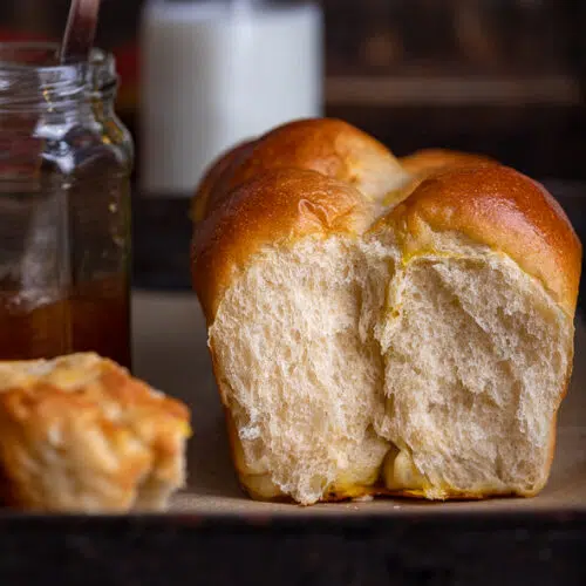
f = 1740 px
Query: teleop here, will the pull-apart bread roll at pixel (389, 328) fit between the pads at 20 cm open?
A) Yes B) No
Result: A
